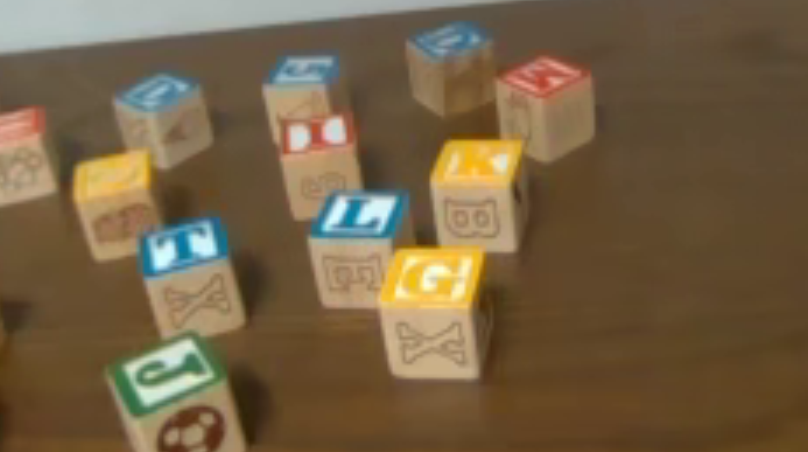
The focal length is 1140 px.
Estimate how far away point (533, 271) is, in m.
0.403
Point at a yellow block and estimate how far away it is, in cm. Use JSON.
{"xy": [431, 271], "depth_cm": 35.7}
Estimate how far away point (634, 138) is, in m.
0.468
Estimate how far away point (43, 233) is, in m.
0.471
